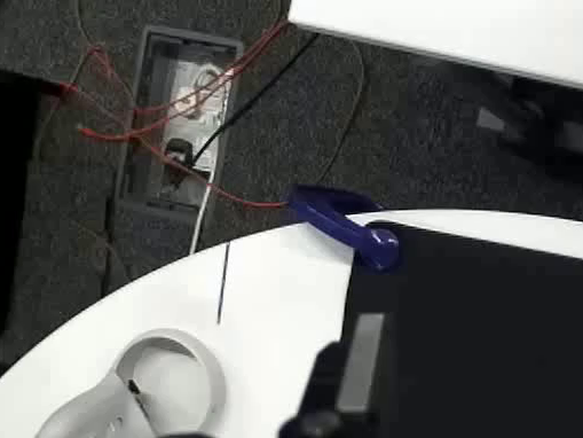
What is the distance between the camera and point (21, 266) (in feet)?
5.570

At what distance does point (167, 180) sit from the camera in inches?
61.49

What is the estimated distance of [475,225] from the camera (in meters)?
0.561

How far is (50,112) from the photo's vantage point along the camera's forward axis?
166.9 cm

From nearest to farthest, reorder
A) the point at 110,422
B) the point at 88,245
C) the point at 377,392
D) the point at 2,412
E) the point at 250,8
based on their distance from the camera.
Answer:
1. the point at 377,392
2. the point at 110,422
3. the point at 2,412
4. the point at 250,8
5. the point at 88,245

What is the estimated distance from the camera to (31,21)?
1689 millimetres

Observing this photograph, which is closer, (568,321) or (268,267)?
(568,321)

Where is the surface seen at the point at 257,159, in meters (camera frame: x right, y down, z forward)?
(-0.056, -0.107, 1.471)

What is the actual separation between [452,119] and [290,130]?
11.81 inches

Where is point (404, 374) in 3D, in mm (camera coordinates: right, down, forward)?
(84, 115, 574)

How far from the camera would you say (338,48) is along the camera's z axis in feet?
4.585

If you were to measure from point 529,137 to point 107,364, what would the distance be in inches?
27.87

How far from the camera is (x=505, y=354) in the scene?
0.541 metres

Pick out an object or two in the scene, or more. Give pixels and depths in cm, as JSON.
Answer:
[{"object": "white controller", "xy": [154, 397], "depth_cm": 66.9}]

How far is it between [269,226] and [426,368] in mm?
914

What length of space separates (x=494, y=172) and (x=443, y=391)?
0.787 m

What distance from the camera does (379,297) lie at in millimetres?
583

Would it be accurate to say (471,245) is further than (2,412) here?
No
